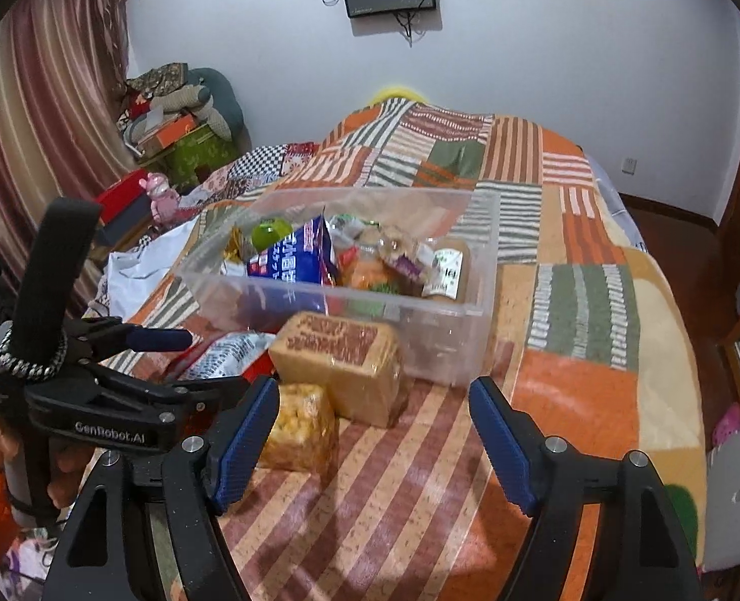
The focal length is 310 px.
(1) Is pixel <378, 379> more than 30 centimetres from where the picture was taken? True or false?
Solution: False
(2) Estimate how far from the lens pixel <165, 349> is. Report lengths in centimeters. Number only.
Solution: 20.2
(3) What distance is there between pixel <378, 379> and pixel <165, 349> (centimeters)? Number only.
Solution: 16.8
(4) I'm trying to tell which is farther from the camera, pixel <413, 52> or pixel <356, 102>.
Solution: pixel <356, 102>
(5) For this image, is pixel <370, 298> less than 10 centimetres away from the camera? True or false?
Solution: False
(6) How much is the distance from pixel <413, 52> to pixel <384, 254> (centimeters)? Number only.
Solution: 142.4
